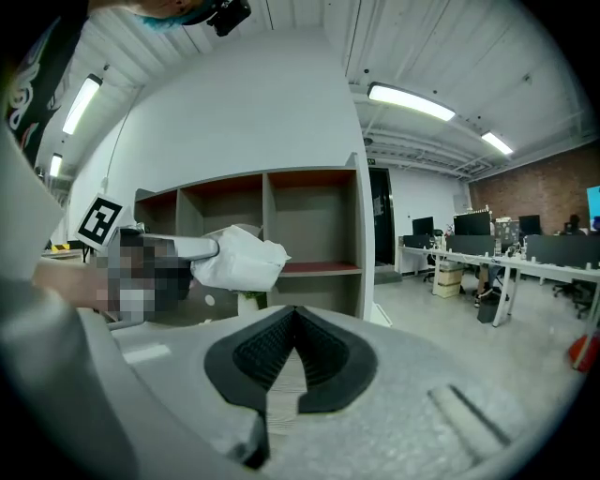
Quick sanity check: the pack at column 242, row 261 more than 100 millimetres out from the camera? yes
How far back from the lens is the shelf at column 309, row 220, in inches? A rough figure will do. roughly 19 inches
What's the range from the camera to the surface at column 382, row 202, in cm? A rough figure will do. roughly 321 centimetres
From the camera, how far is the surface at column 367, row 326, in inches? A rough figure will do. roughly 3 inches
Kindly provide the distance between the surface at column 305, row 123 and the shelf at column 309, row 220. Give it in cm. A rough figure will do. roughly 40 centimetres
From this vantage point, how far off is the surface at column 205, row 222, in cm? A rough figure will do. roughly 49 centimetres
